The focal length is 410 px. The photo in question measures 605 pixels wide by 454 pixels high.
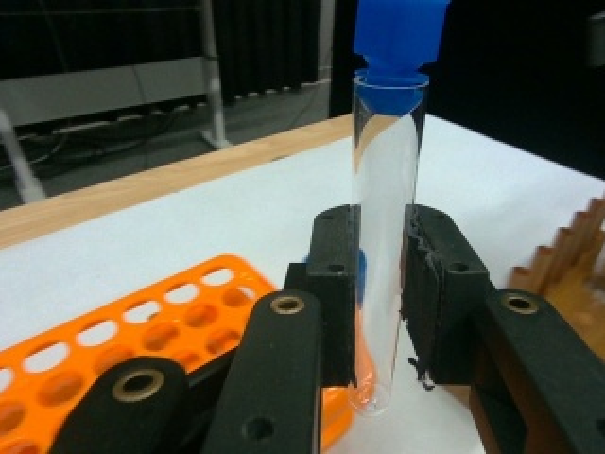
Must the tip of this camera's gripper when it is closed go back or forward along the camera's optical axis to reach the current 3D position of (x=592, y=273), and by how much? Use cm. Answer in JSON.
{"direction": "forward", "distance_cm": 8.1}

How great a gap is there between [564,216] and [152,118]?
2140mm

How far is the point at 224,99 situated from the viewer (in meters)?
2.35

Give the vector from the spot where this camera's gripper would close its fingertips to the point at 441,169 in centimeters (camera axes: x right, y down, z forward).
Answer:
(14.4, -7.6, 36.0)

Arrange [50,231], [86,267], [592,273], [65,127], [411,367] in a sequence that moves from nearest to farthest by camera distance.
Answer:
[592,273], [411,367], [86,267], [50,231], [65,127]

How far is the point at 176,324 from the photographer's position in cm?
21.8

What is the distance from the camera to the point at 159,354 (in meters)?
0.20

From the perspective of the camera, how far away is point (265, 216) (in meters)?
0.39

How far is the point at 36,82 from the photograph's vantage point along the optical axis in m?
1.45

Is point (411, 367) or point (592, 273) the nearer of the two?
point (592, 273)

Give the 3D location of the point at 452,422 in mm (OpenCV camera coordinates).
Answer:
(85, 110, 223)

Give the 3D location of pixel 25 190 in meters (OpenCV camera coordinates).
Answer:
(-0.961, -0.128, 1.520)

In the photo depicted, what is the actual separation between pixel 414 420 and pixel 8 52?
1.97 m

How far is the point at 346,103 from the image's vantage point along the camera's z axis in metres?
1.52

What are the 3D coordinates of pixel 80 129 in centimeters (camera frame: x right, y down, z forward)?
(-103.4, -45.6, 201.9)

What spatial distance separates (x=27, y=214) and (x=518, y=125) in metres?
0.98

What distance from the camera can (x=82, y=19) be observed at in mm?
1730

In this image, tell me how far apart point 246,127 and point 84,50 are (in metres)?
0.75

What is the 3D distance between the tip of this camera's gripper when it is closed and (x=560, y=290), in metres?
0.13

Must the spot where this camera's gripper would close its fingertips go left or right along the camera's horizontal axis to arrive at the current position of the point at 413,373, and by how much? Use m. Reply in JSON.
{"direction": "right", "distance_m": 0.048}

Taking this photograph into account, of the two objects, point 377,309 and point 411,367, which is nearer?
point 377,309

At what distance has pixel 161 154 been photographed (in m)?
1.87

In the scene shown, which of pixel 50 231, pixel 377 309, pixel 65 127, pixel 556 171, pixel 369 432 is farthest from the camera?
pixel 65 127

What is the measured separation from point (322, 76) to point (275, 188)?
2535 millimetres

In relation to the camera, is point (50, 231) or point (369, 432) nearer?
point (369, 432)

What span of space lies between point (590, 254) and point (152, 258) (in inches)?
11.90

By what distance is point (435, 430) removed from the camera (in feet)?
0.72
